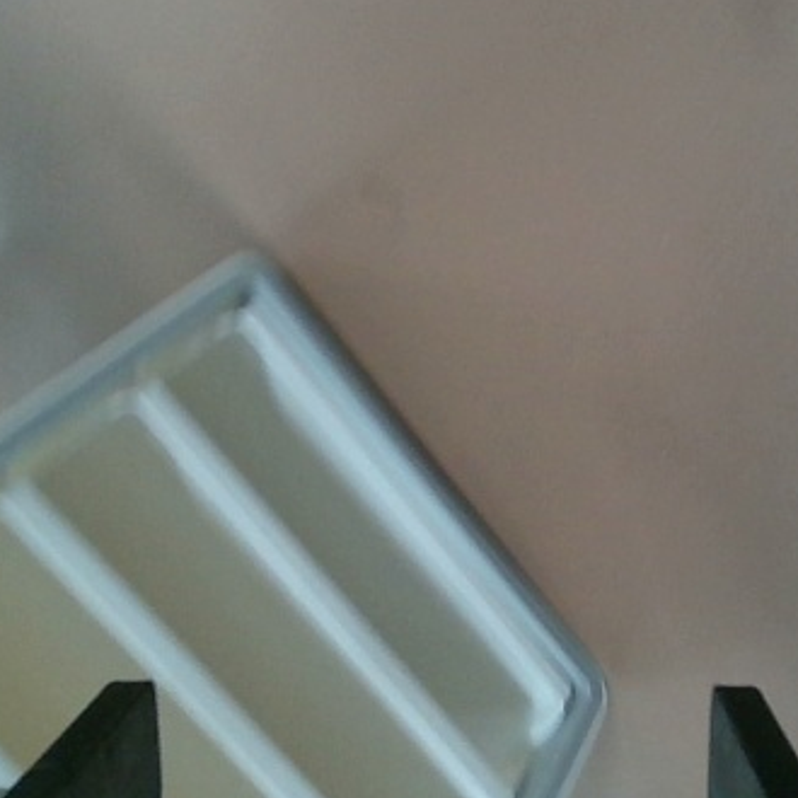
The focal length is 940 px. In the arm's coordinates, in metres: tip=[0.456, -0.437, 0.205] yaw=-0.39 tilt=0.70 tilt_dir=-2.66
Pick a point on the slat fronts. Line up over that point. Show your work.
Slat fronts: at (320, 593)
Spot straight below the gripper: (754, 248)
Offset right in the picture: about -0.143 m
Offset up in the picture: about -0.158 m
Picture right, in the arm's axes = (cos(yaw), sin(yaw)) = (cos(-0.39), sin(-0.39)) = (0.925, -0.380)
Picture up, in the arm's axes = (-sin(yaw), cos(yaw)) = (0.380, 0.925)
Move = offset right * picture right + offset up * picture up = -0.143 * (0.925, -0.380) + (-0.158) * (0.380, 0.925) = (-0.192, -0.092) m
Target = tip + move = (0.456, -0.437) + (-0.192, -0.092) = (0.264, -0.529) m
Length of the move = sqrt((-0.192)^2 + (-0.092)^2) = 0.213 m
Lined up to begin with (within 0.02 m)? 0.213 >= 0.02, so no
